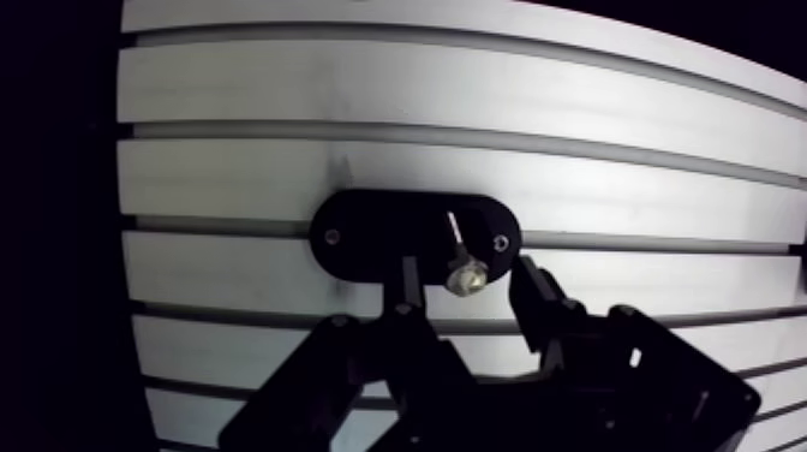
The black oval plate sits 22cm from the camera.
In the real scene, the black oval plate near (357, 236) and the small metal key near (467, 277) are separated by 6cm, point to point.
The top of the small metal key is 5cm above the table.
